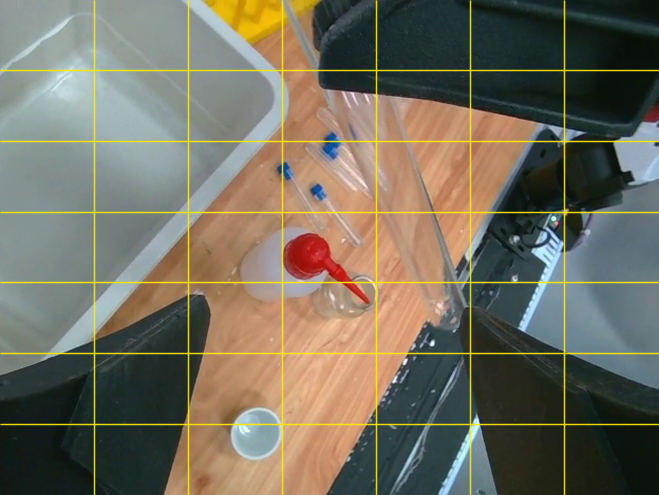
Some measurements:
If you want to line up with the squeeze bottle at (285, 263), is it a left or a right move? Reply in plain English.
That's left.
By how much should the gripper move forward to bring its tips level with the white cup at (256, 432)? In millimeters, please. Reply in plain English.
Looks like 52 mm.
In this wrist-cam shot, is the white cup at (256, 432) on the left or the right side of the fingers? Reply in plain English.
I'd say left.
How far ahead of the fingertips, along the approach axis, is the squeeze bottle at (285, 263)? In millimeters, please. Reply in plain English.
Close to 132 mm.
